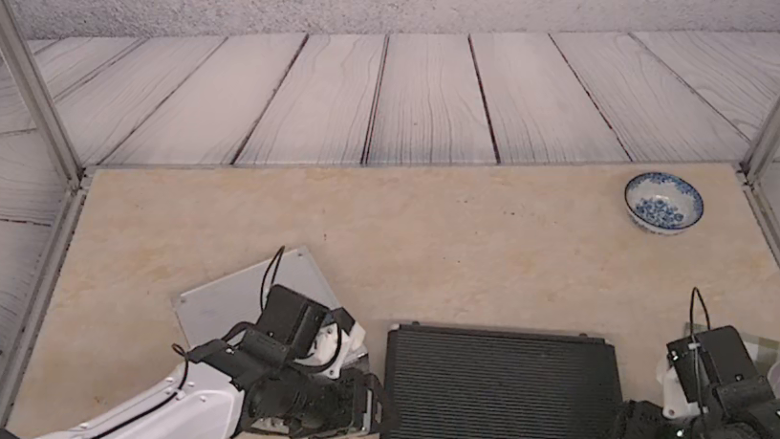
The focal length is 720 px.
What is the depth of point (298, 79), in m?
1.14
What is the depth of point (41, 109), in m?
1.14
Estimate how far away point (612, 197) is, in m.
1.19
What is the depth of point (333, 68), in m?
1.12
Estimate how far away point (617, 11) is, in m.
1.05
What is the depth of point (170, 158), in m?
1.26
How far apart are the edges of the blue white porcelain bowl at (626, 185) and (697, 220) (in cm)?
12.0
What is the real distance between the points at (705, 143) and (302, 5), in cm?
72.4
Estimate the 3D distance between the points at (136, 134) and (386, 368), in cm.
61.4
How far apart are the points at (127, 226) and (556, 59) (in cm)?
72.9
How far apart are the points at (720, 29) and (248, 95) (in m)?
0.72
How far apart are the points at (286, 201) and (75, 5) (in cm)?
42.5
